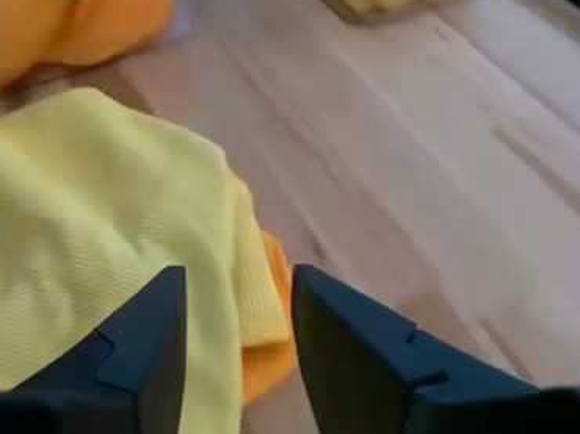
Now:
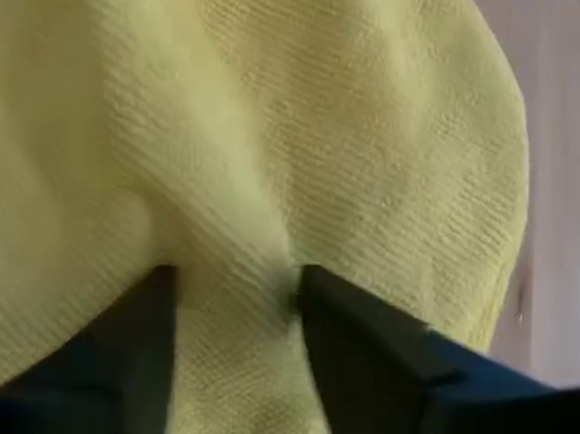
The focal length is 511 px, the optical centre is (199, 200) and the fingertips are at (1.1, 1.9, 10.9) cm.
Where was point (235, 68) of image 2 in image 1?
[77, 190]
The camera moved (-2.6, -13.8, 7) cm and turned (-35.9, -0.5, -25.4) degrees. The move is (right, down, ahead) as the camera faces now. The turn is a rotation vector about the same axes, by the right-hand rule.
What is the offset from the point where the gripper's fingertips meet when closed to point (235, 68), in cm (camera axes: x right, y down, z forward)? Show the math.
In image 1: (77, 190)
Lens distortion: small
Without the rotation = (77, 190) rotated by (35.9, 0.5, 25.4) degrees = (154, -247)
Parallax in y = -247 - 68 = -315 px
Pixels from centre = -247 - 200 = -447 px
Depth = (focal length * move down - pixels from centre * move ahead) / parallax = (511 * (-13.8) - (-447) * 7) / (-315) = (-7051.8 - (-3129)) / (-315) = -3922.8 / (-315) = 12.5 cm
Right of the camera = (x - centre x) * depth / focal length = (235 - 199) * 12.5 / 511 = 0.9 cm
Down from the camera = (y - centre y) * depth / focal length = (68 - 200) * 12.5 / 511 = -3.2 cm
Offset = (right, down, depth) - fingertips = (0.9, -3.2, 12.5) - (1.1, 1.9, 10.9) = (-0.2, -5.1, 1.6) cm
If I closed now, would that point be between the fingertips? no
